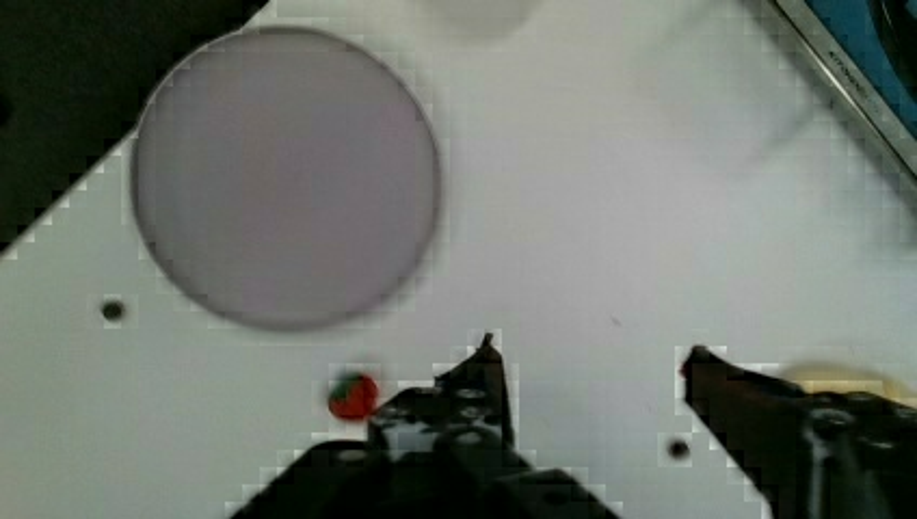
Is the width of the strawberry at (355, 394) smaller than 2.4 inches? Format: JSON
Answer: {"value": true}
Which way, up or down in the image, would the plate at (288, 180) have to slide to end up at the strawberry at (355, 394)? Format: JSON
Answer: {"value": "down"}
